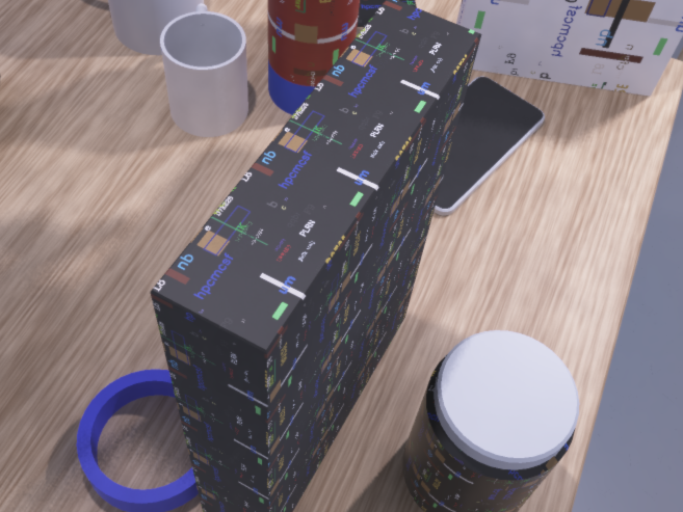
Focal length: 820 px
**Camera-wise, the point at (324, 52) or the jar at (489, 430), which is closer?**
The jar at (489, 430)

**Depth estimate for the mug at (206, 88), please.**
67.6cm

**Determine the distance from the mug at (206, 88) to the jar at (489, 430).**
37.7cm

**how far the point at (671, 199) from the box at (311, 268)**
176.0cm

